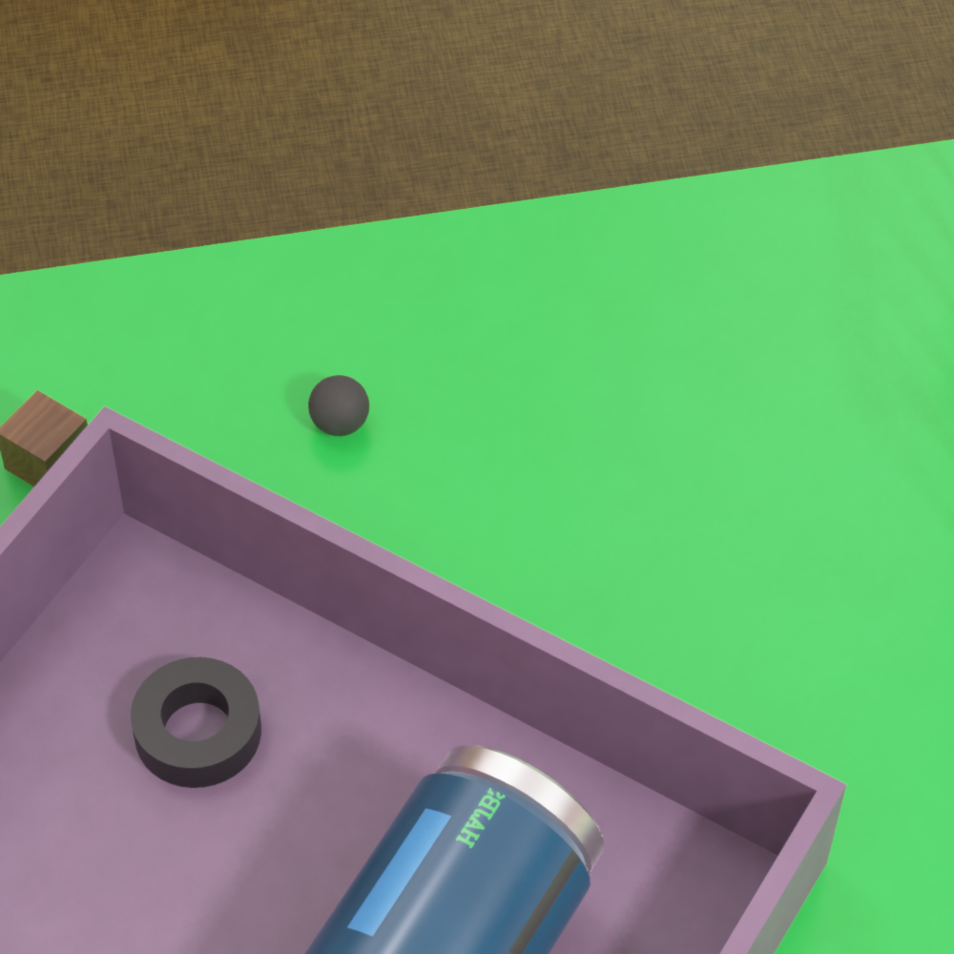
Tell me the distance from the viewpoint to the ball at (339, 405). (in m)
That's 1.33 metres.
Tell me the distance from the viewpoint to the jar at (471, 865). (in m)
That's 1.09 metres.
Tell me the distance from the viewpoint to the cube at (38, 436). (in m)
That's 1.31 metres.
Tell me the distance from the viewpoint to the surface at (189, 316). (in m)
That's 1.40 metres.
Tell me the distance from the viewpoint to the surface at (577, 788). (in m)
That's 1.23 metres.
Tell me the distance from the viewpoint to the surface at (472, 765). (in m)
That's 1.12 metres.
Estimate depth: the surface at (620, 409). (in m)
I'd say 1.36 metres.
